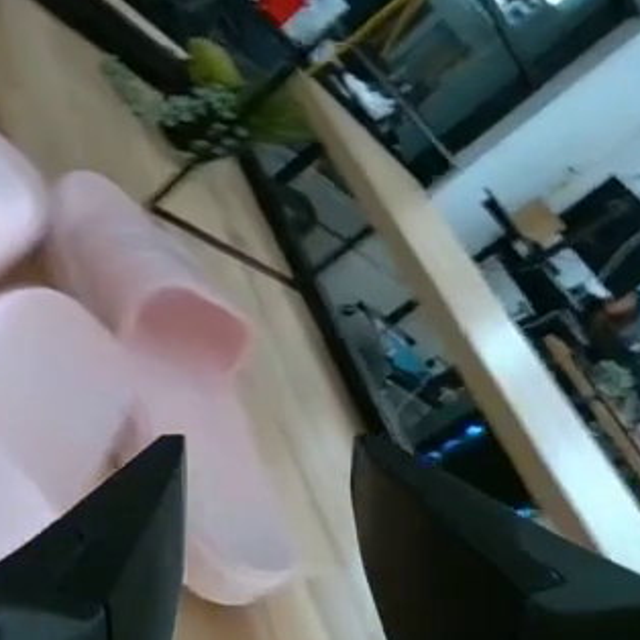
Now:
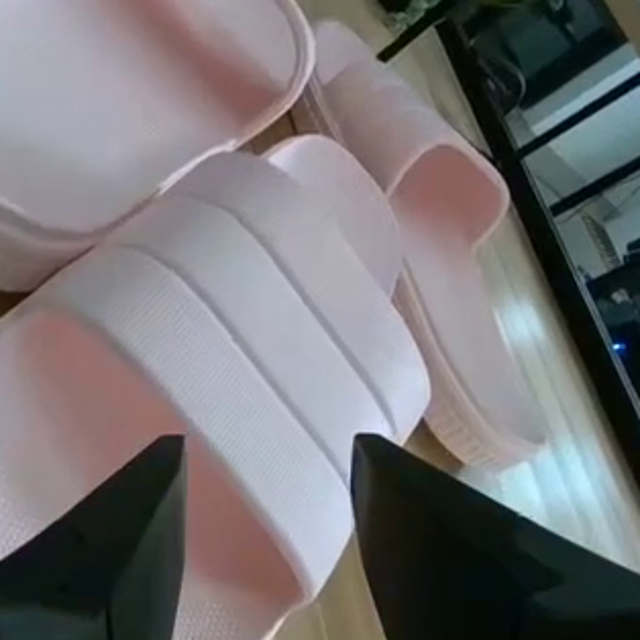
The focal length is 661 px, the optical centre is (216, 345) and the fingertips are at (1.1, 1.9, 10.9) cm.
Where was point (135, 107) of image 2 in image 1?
out of view
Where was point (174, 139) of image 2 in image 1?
out of view
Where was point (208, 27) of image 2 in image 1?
out of view
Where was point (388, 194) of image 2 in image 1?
[120, 337]
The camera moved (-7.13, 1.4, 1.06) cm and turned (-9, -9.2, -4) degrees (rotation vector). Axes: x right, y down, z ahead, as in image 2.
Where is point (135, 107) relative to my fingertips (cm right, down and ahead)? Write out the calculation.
Match in image 1: out of view, so can't triangulate
Depth by eye: about 21.3 cm
Right of the camera = (x - centre x) * depth / focal length = (135 - 216) * 21.3 / 661 = -2.6 cm
Down from the camera = (y - centre y) * depth / focal length = (107 - 345) * 21.3 / 661 = -7.7 cm
From the fingertips = (right, down, depth) - fingertips = (-2.6, -7.7, 21.3) - (1.1, 1.9, 10.9) = (-3.7, -9.6, 10.4) cm
If I closed now, would that point be between the fingertips? no
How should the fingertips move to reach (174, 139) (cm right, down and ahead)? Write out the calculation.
Match in image 1: out of view, so can't triangulate
Depth by eye: about 21.4 cm
Right of the camera = (x - centre x) * depth / focal length = (174 - 216) * 21.4 / 661 = -1.4 cm
Down from the camera = (y - centre y) * depth / focal length = (139 - 345) * 21.4 / 661 = -6.7 cm
From the fingertips = (right, down, depth) - fingertips = (-1.4, -6.7, 21.4) - (1.1, 1.9, 10.9) = (-2.5, -8.6, 10.5) cm
If I closed now, would that point be between the fingertips? no
